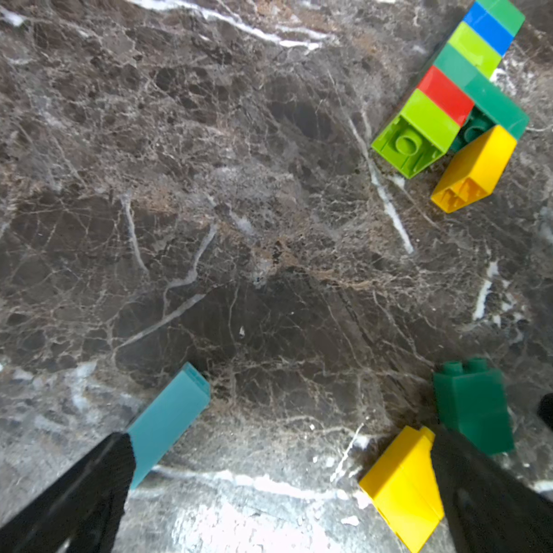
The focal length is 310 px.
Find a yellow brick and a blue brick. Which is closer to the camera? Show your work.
Yellow brick: at (477, 166), depth: about 16.4 cm
Blue brick: at (179, 404), depth: about 11.7 cm
Comparison: 11.7 < 16.4
Closer: blue brick
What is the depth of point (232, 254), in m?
0.16
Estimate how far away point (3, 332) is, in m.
0.14
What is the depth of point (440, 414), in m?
0.17
